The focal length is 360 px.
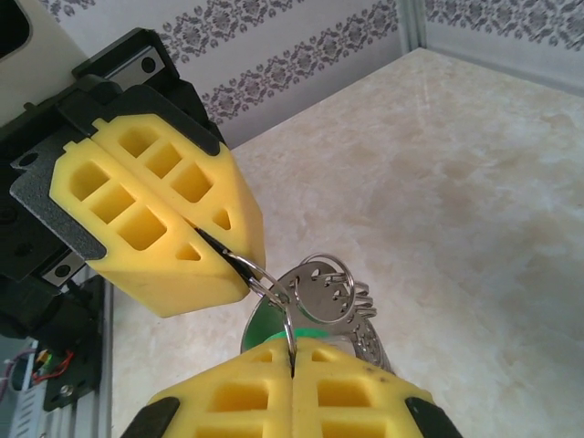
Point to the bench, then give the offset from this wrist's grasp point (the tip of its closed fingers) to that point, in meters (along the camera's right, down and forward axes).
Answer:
(474, 182), offset (0.224, -0.084, 0.346)

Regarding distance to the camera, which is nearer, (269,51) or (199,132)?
(199,132)

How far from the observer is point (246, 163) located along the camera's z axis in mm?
655

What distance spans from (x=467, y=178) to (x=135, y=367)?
1.531ft

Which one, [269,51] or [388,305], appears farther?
[269,51]

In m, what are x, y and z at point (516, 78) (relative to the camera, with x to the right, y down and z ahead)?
(0.348, -0.224, 0.553)

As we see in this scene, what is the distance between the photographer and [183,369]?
15.74 inches

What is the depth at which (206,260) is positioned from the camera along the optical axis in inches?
3.70

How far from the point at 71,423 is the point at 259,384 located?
17.91 inches

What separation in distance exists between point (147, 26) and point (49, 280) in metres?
0.584

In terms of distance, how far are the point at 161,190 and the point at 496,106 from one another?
564 mm

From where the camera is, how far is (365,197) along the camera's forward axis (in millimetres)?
488

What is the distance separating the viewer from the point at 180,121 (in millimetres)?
111

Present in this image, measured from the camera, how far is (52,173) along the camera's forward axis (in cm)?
10.3

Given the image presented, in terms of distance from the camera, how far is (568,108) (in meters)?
0.470

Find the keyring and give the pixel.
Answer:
(323, 287)

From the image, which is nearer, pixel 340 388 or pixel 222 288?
pixel 340 388

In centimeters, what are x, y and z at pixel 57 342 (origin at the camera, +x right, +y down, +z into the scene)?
(-29.5, 15.1, 44.7)

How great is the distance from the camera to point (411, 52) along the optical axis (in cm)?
73.2
